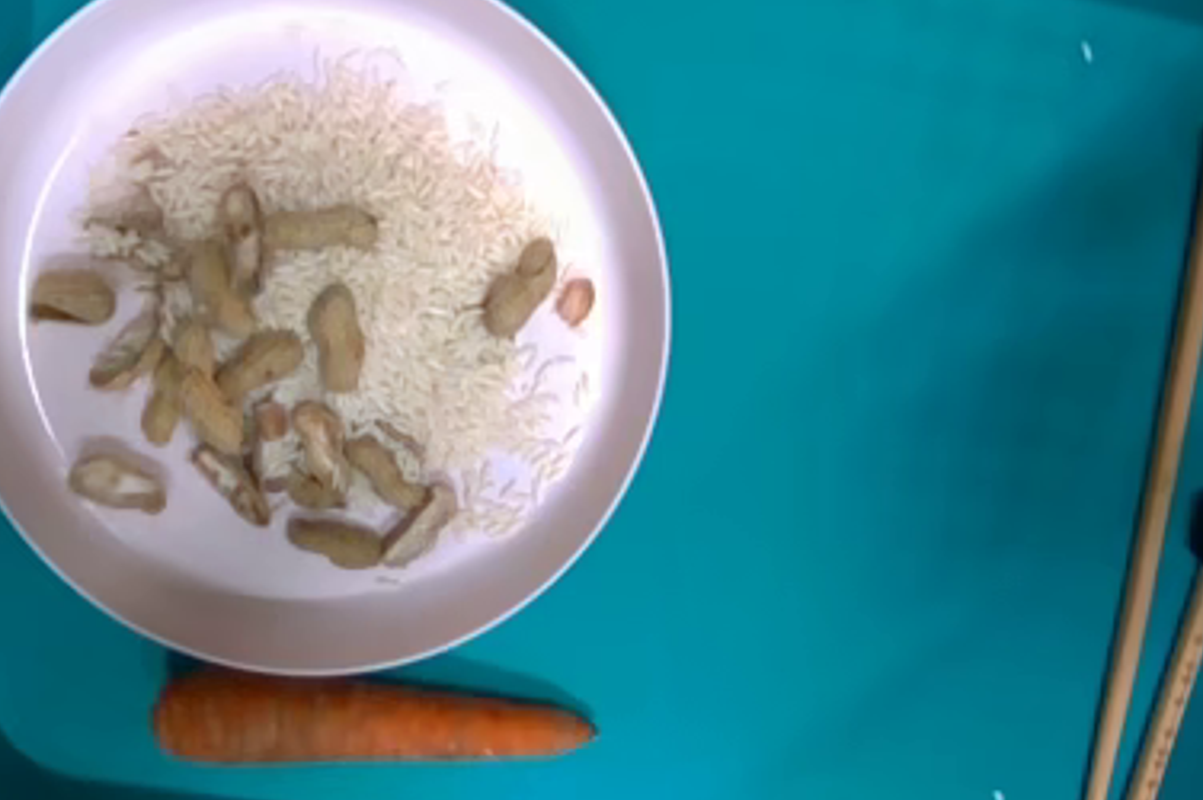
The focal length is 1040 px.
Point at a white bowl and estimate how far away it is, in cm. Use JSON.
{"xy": [244, 11], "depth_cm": 25.6}
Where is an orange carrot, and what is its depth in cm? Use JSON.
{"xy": [231, 715], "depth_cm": 28.7}
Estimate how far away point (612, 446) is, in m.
0.288
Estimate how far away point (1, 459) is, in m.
0.270
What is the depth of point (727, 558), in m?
0.316
